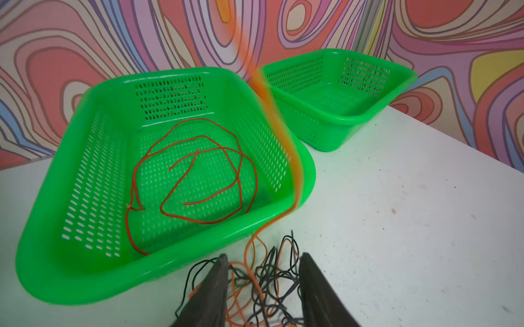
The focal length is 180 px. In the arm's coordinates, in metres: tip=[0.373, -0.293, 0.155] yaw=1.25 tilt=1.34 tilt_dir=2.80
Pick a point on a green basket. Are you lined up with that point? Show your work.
Green basket: pixel (79, 262)
Where the gripper would land, going straight down: (253, 326)
Offset right in the image ≈ -0.149 m
Offset up in the image ≈ 0.026 m
Image right, in the arm's axes = (cos(yaw), sin(yaw)) = (cos(1.25), sin(1.25)) = (0.315, 0.949)
Image up, in the arm's axes = (-sin(yaw), cos(yaw)) = (-0.949, 0.315)
Move = offset right * image right + offset up * image up = -0.149 * (0.315, 0.949) + 0.026 * (-0.949, 0.315) = (-0.072, -0.133) m
Goal = tip + move = (0.373, -0.293) + (-0.072, -0.133) = (0.301, -0.426) m
Distance to move = sqrt((-0.072)^2 + (-0.133)^2) = 0.151 m
Lined up (within 0.02 m)? 0.151 >= 0.02, so no
